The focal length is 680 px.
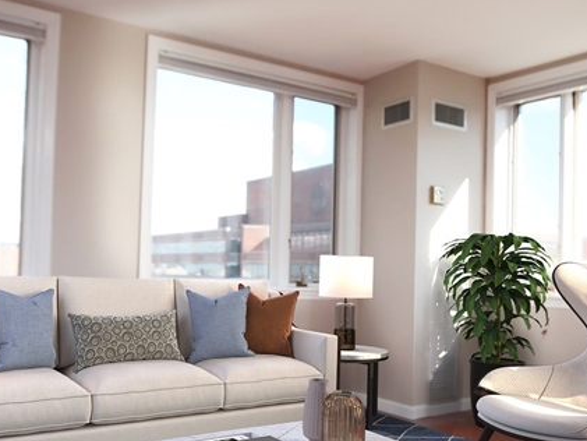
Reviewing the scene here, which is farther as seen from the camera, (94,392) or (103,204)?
(103,204)

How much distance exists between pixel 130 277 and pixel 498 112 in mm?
3032

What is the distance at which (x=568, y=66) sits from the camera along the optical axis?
472 cm

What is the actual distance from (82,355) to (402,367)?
2297 millimetres

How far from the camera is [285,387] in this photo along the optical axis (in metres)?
3.81

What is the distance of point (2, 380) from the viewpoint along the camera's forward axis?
10.4ft

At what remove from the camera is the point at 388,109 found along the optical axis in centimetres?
528

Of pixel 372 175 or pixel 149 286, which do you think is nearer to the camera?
pixel 149 286

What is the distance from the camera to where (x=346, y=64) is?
17.1 feet

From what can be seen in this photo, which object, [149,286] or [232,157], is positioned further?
[232,157]

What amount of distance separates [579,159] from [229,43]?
2621 mm

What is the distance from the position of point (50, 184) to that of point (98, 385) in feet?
4.74

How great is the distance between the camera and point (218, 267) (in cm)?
496

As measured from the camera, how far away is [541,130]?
16.6 ft

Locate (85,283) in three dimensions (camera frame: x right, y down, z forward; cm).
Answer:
(-113, 36, 391)

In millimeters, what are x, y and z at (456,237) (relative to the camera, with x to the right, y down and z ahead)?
(1263, 137, 5110)

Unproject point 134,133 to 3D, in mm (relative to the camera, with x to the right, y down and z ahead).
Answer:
(-1002, -554, 4556)

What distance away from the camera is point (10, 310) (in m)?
3.48

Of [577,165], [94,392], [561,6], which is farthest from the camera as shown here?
[577,165]

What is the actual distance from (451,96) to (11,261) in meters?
3.23

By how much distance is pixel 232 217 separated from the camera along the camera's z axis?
16.5ft

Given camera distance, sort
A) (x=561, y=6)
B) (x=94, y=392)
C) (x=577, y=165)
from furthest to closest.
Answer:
(x=577, y=165), (x=561, y=6), (x=94, y=392)

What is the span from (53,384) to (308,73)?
3.05 metres
